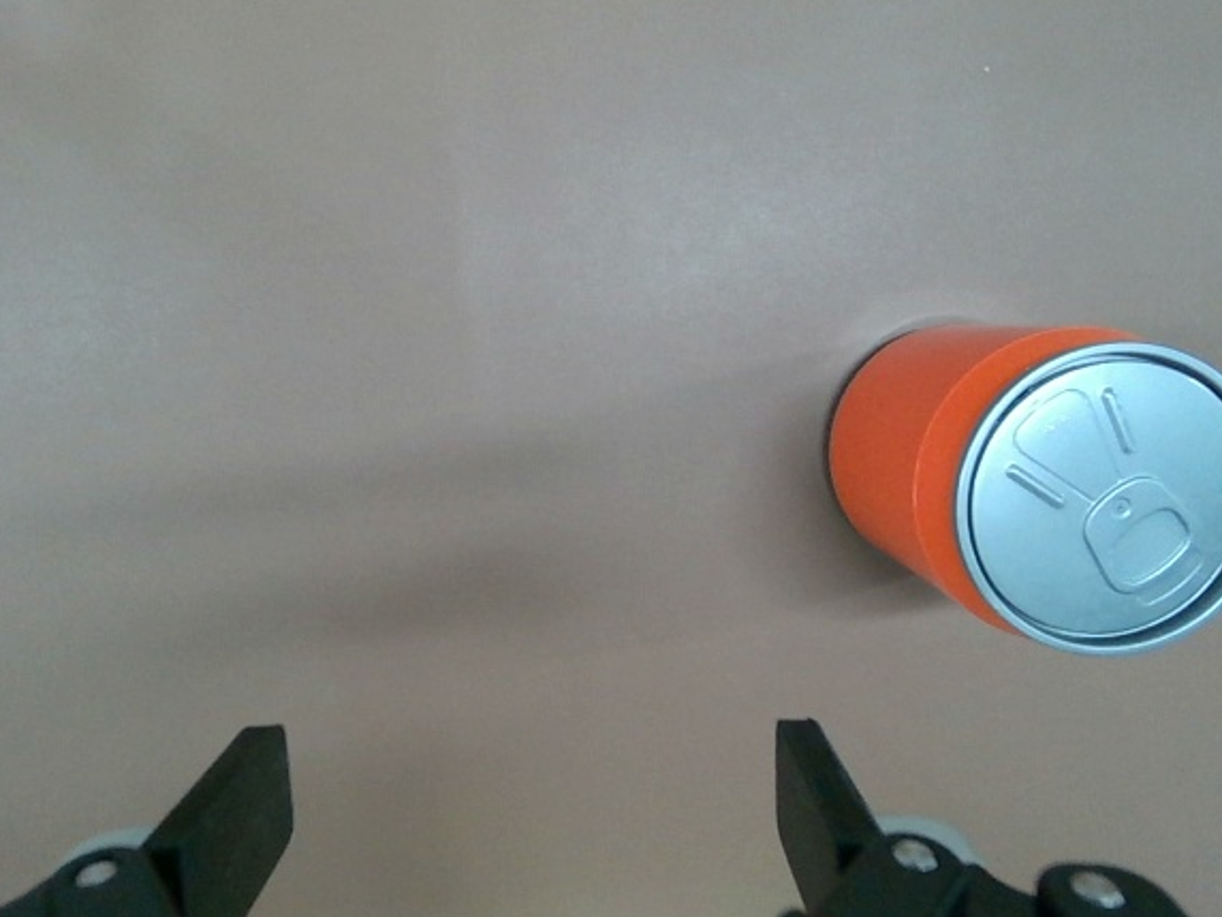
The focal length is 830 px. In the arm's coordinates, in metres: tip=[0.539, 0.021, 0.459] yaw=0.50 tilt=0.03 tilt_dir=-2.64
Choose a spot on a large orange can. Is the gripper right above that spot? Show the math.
Large orange can: pixel (1064, 473)
Going straight down, the gripper lands at: (584, 441)
Offset right in the picture ≈ 0.253 m
Offset up in the picture ≈ 0.006 m, after correcting for the viewing angle (in raw pixels, the point is below the landing spot)
Picture right, in the arm's axes = (cos(yaw), sin(yaw)) = (cos(0.50), sin(0.50)) = (0.878, 0.479)
Picture up, in the arm's axes = (-sin(yaw), cos(yaw)) = (-0.479, 0.878)
Move = offset right × picture right + offset up × picture up = 0.253 × (0.878, 0.479) + 0.006 × (-0.479, 0.878) = (0.219, 0.126) m
Target = tip + move = (0.539, 0.021) + (0.219, 0.126) = (0.758, 0.147) m
Length of the move = √(0.219² + 0.126²) = 0.253 m
Lined up (within 0.02 m)? 0.253 ≥ 0.02, so no
